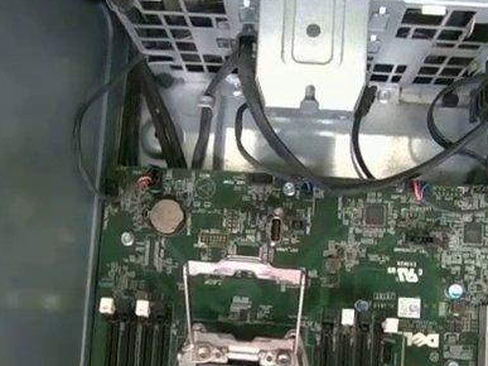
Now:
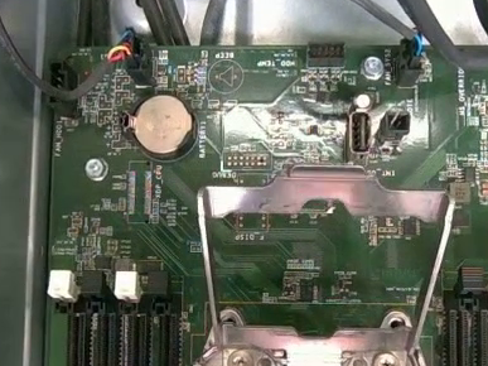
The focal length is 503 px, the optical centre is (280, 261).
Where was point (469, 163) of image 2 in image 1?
[341, 246]
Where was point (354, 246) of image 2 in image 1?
[272, 291]
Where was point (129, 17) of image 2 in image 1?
[150, 142]
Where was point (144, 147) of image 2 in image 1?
[155, 228]
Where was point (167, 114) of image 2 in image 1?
[169, 210]
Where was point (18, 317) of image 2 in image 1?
[80, 321]
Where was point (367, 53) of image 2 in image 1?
[286, 180]
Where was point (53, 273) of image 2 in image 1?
[102, 299]
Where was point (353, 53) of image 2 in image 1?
[279, 179]
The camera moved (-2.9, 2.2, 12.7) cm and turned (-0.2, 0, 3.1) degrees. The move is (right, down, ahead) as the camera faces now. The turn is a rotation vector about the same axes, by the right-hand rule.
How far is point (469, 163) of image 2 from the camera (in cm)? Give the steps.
In image 1: (341, 246)
Lens distortion: small
With the camera's turn undone = (341, 246) rotated by (0.2, 0, -3.1) degrees = (340, 241)
Disparity in x = 340 − 469 = -129 px
Pixels from centre = 340 − 280 = 60 px
Depth = (focal length × move right − pixels from centre × move ahead) / disparity = (503 × (-2.9) − 60 × 12.7) / (-129) = (-1458.7 − 762) / (-129) = -2220.7 / (-129) = 17.2 cm
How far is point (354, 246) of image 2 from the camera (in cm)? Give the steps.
In image 1: (272, 291)
Lens distortion: small
With the camera's turn undone = (272, 291) rotated by (0.2, 0, -3.1) degrees = (274, 290)
Disparity in x = 274 − 354 = -80 px
Pixels from centre = 274 − 280 = -6 px
Depth = (focal length × move right − pixels from centre × move ahead) / disparity = (503 × (-2.9) − (-6) × 12.7) / (-80) = (-1458.7 − (-76.2)) / (-80) = -1382.5 / (-80) = 17.3 cm
